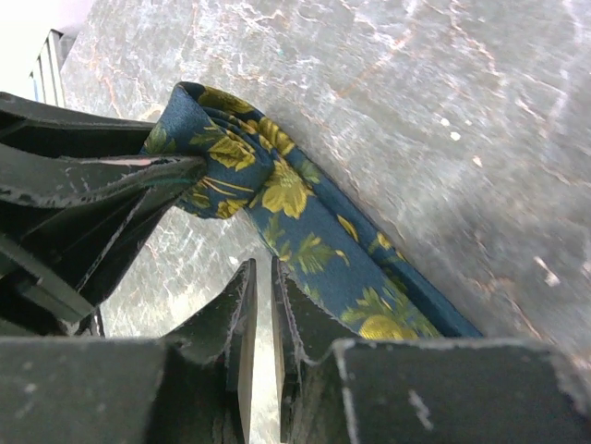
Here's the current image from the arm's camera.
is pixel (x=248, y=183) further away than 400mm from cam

No.

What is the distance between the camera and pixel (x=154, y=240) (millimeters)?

About 283mm.

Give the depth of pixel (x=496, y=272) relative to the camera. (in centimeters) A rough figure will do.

About 14cm.

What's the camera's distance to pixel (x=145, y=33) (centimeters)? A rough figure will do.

About 33cm.

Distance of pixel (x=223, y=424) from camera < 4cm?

No.

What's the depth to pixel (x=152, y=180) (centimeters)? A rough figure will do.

About 15cm.

